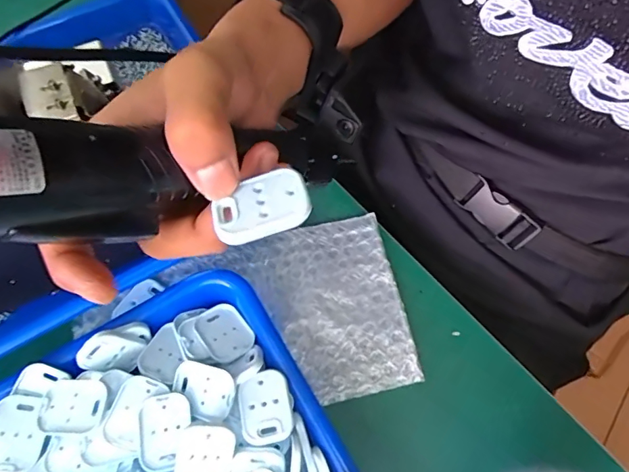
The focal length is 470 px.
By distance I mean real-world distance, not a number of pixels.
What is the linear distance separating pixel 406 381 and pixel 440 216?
0.145 meters

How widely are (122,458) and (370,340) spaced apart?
0.165m

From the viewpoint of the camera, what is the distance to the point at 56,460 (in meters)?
0.267

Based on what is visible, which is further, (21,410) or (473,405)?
(473,405)

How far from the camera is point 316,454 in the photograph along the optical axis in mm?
268

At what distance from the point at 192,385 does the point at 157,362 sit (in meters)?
0.030

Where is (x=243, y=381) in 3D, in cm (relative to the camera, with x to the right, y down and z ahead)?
(-4.2, 8.6, 27.9)

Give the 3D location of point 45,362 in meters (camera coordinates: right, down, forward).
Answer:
(-0.161, 0.076, 0.284)

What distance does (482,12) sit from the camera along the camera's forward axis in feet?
0.774

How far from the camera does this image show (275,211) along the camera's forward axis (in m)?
0.190

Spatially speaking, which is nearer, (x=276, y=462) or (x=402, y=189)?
(x=276, y=462)

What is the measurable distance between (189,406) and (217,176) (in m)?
0.154

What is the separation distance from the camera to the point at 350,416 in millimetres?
311

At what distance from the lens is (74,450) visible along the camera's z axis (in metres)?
0.272

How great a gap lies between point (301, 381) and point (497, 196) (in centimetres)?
18.2

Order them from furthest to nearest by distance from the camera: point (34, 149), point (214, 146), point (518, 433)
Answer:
point (518, 433)
point (214, 146)
point (34, 149)

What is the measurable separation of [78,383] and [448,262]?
278 mm

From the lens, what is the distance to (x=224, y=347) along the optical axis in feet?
0.972

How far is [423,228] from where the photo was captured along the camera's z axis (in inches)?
15.38

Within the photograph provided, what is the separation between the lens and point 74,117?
0.261 meters

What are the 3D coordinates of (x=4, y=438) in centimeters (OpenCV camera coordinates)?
(-17.4, 11.4, 26.5)

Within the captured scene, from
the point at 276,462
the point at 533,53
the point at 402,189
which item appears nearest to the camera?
the point at 533,53

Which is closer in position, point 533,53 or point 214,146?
point 214,146
